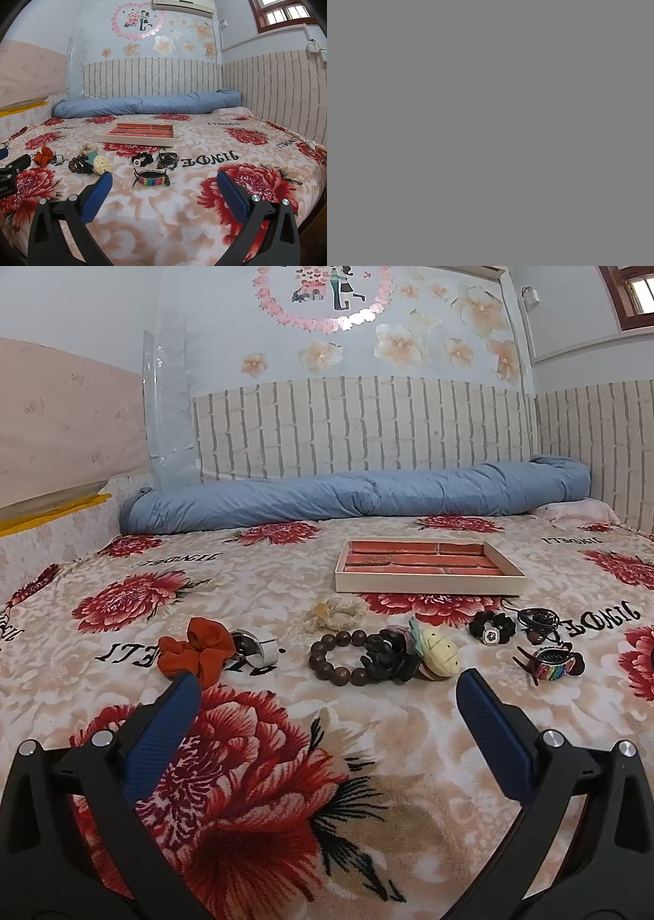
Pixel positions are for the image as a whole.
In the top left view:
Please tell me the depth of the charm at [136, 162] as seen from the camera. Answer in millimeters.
354
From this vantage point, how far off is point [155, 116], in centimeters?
99.7
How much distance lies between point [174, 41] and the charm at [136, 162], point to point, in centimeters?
156.0
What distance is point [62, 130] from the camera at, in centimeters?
63.0
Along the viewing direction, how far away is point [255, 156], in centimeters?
36.6
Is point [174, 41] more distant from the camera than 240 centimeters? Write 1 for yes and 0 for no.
0
